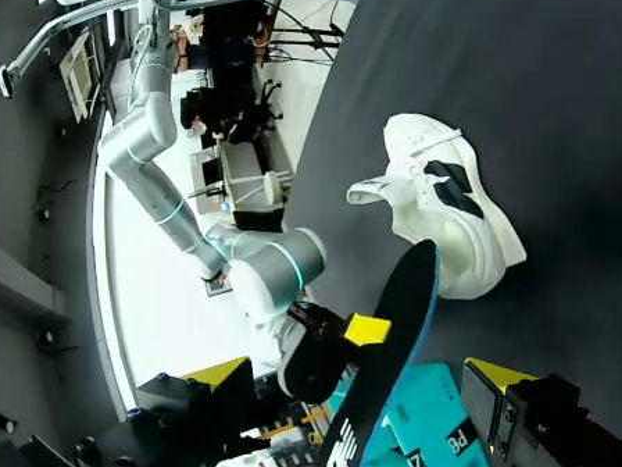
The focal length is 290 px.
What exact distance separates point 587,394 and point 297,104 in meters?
3.05

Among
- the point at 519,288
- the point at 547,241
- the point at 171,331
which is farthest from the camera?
the point at 171,331

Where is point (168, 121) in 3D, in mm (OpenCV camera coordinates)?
(-319, -245, 559)

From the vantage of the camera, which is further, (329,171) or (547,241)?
(329,171)

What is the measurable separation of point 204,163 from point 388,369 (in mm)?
3896

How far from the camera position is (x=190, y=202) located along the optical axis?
3657 mm

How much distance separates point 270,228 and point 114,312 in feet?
7.63

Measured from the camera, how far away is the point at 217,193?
3.55 metres

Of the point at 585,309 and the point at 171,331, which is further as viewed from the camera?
the point at 171,331

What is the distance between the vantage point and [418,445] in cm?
38.4

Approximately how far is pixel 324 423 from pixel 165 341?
2034 millimetres

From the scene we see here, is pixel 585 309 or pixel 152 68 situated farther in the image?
pixel 152 68

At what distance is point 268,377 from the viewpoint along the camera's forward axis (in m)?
2.59

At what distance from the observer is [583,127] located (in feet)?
0.61

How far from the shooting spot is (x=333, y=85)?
0.63 m

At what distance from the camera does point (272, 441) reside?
2321mm

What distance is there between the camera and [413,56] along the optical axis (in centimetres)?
38.7

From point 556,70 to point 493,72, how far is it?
0.287 feet

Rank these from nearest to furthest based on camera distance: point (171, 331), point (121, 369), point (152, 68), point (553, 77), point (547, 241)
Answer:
point (553, 77) < point (547, 241) < point (152, 68) < point (121, 369) < point (171, 331)

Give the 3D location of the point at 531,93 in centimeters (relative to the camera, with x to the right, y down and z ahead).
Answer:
(23.8, -16.6, 23.4)

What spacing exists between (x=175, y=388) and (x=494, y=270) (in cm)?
32.2

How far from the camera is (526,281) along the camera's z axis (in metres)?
0.29

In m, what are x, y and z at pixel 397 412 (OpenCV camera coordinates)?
(0.137, 0.300, 0.411)
